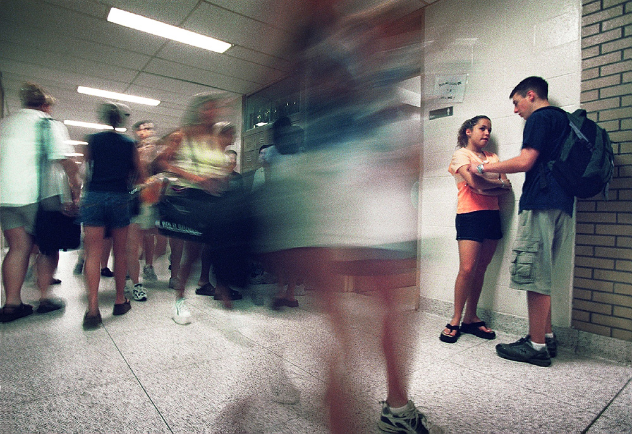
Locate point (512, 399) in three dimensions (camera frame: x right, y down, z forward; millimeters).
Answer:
(896, 834, 1625)

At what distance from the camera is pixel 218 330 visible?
2439 millimetres

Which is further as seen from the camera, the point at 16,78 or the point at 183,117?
the point at 16,78

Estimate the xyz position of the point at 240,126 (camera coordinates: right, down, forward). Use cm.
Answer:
(-156, -187, 737)

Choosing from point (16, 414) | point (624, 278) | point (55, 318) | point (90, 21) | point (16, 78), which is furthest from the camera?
point (16, 78)

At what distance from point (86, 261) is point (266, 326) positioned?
4.41 feet

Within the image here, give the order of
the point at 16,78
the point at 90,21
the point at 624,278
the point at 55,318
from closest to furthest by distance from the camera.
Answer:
the point at 624,278
the point at 55,318
the point at 90,21
the point at 16,78

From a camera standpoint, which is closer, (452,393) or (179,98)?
(452,393)

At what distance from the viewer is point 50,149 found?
256 centimetres

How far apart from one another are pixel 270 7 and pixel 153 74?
284 centimetres

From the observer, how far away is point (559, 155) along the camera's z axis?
199 centimetres

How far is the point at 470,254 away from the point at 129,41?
4.84 m

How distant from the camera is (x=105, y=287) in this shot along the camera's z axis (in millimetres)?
3652

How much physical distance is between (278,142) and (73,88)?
23.4ft

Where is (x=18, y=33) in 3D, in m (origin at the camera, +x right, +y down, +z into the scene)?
(-3.69, -2.28, 4.42)

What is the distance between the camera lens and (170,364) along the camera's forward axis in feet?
6.25

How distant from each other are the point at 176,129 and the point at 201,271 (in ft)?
6.22

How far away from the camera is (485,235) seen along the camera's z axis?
2439 mm

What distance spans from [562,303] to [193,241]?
2.34 metres

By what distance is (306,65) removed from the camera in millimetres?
1050

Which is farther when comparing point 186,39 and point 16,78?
point 16,78

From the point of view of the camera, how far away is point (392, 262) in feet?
3.88

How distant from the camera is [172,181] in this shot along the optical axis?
185 centimetres
